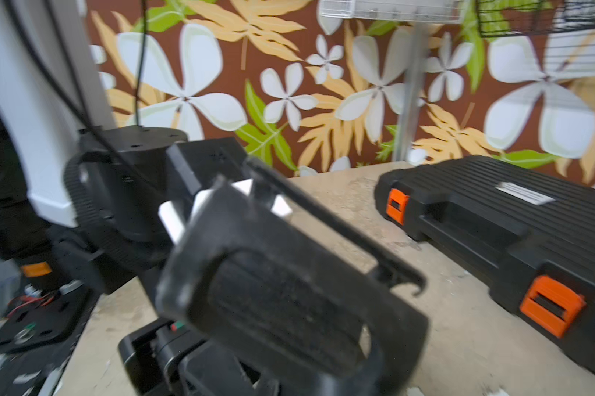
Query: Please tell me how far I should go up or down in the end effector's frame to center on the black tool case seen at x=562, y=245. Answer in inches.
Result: Move the gripper 2.1 inches down.
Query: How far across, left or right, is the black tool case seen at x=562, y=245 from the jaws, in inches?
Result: About 10.7 inches right, I think.
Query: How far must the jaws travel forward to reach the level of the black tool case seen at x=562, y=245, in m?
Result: Roughly 0.167 meters.
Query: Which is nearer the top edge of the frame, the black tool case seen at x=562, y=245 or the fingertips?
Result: The black tool case seen at x=562, y=245 is closer to the top edge than the fingertips.
